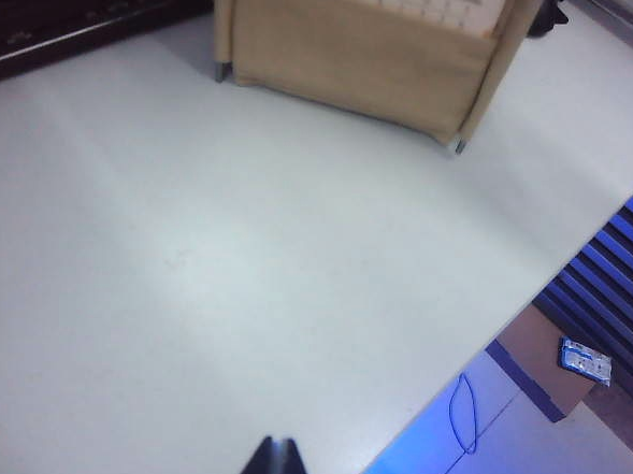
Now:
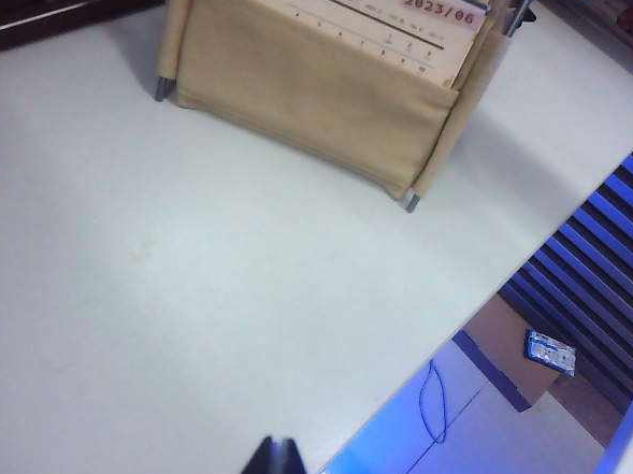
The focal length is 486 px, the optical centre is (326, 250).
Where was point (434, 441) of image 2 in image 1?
[465, 451]
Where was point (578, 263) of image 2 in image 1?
[614, 270]
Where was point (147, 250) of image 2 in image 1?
[183, 259]
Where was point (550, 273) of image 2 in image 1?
[584, 279]
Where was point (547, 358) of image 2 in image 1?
[582, 367]
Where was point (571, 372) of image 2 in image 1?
[607, 382]
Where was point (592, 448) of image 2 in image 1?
[629, 461]
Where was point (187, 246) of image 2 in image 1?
[221, 254]
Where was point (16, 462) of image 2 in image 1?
[58, 466]
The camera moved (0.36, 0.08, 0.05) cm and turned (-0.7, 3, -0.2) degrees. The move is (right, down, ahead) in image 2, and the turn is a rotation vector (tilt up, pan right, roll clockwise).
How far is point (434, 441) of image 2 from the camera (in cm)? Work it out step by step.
Match in image 1: (465, 451)
Lens distortion: small
Without the rotation = (465, 451) rotated by (0.7, -3, 0.2) degrees = (437, 442)
Disparity in x = 437 − 434 = 3 px, too small to triangulate
Depth by eye ≈ 115.9 cm
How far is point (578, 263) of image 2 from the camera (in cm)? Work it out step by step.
Match in image 1: (614, 270)
Lens distortion: small
Without the rotation = (614, 270) rotated by (0.7, -3, 0.2) degrees = (580, 264)
Disparity in x = 580 − 578 = 2 px, too small to triangulate
Depth by eye ≈ 106.1 cm
